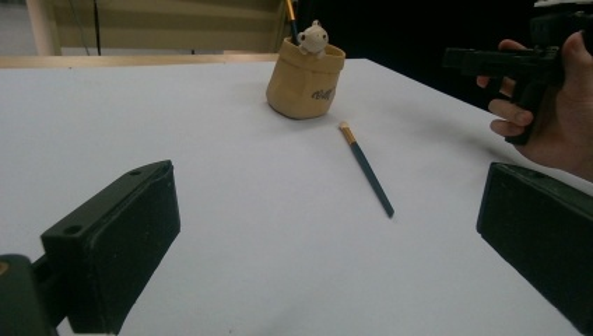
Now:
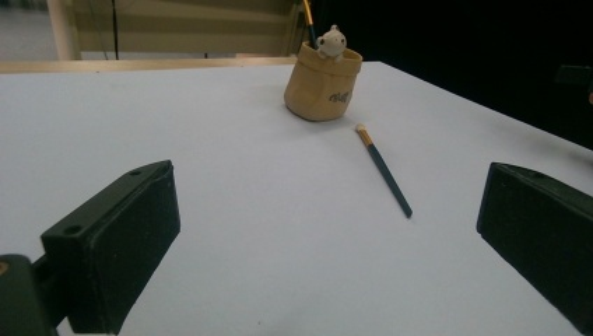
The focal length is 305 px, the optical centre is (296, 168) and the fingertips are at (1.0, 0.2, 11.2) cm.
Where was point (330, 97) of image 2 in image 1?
[313, 94]
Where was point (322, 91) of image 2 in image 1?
[304, 88]
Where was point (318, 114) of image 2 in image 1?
[300, 111]
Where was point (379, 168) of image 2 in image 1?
[362, 167]
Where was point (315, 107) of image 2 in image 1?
[297, 104]
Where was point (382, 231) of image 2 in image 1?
[364, 232]
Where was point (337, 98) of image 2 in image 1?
[320, 95]
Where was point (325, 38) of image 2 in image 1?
[306, 34]
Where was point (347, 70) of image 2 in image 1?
[330, 67]
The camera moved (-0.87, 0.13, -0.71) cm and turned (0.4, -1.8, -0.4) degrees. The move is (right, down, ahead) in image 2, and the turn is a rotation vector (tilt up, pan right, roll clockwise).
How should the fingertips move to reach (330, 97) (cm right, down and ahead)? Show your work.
In image 1: (313, 94)
Lens distortion: small
Without the rotation = (313, 94) rotated by (-0.4, 1.8, 0.4) degrees = (323, 96)
Shift in x = 323 - 330 = -7 px, too small to triangulate
Estimated depth ≈ 35.0 cm
Right of the camera = (x - centre x) * depth / focal length = (330 - 296) * 35.0 / 305 = 3.9 cm
Down from the camera = (y - centre y) * depth / focal length = (97 - 168) * 35.0 / 305 = -8.1 cm
Offset = (right, down, depth) - fingertips = (3.9, -8.1, 35.0) - (1.0, 0.2, 11.2) = (2.9, -8.3, 23.8) cm
If I closed now, would that point be between the fingertips? no
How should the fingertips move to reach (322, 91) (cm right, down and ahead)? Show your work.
In image 1: (304, 88)
Lens distortion: small
Without the rotation = (304, 88) rotated by (-0.4, 1.8, 0.4) degrees = (314, 90)
Shift in x = 314 - 322 = -8 px, too small to triangulate
Estimated depth ≈ 34.3 cm
Right of the camera = (x - centre x) * depth / focal length = (322 - 296) * 34.3 / 305 = 2.9 cm
Down from the camera = (y - centre y) * depth / focal length = (91 - 168) * 34.3 / 305 = -8.7 cm
Offset = (right, down, depth) - fingertips = (2.9, -8.7, 34.3) - (1.0, 0.2, 11.2) = (1.9, -8.9, 23.1) cm
If I closed now, would that point be between the fingertips? no
